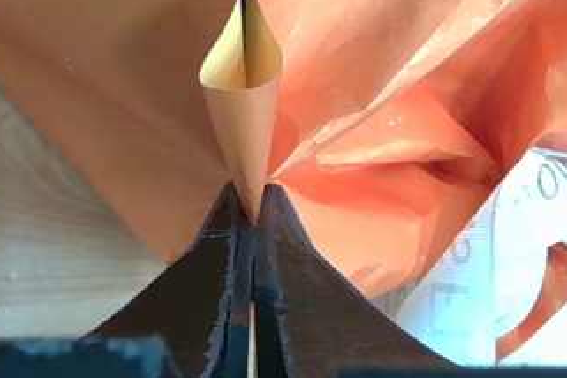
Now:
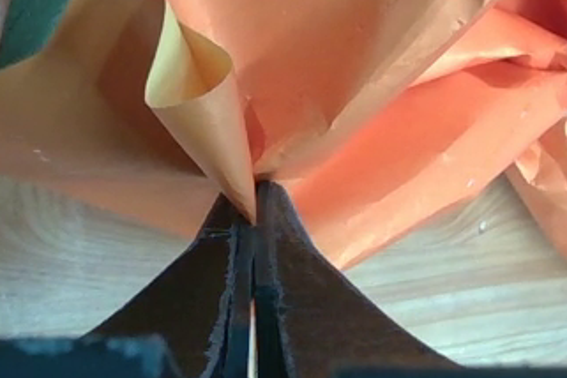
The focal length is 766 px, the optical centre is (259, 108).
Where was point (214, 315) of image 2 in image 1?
on the gripper
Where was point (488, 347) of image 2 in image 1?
[448, 316]
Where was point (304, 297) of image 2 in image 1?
on the gripper
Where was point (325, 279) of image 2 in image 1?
on the gripper
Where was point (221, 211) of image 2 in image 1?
on the gripper
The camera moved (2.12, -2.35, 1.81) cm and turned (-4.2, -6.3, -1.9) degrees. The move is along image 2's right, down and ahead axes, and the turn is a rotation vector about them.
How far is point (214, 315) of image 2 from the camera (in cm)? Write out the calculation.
In image 1: it moves with the camera, so can't triangulate
Depth ≈ 8.4 cm
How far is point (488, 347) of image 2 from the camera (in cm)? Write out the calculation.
In image 1: (448, 316)
Lens distortion: small
Without the rotation = (448, 316) rotated by (4.2, 6.3, 1.9) degrees = (530, 270)
Disparity in y = 270 − 347 = -77 px
Pixels from centre = 270 − 108 = 162 px
Depth = (focal length × move down − pixels from centre × move ahead) ÷ disparity = (766 × (-2.35) − 162 × 1.81) ÷ (-77) = (-1800.1 − 293.22) ÷ (-77) = -2093.32 ÷ (-77) = 27.2 cm
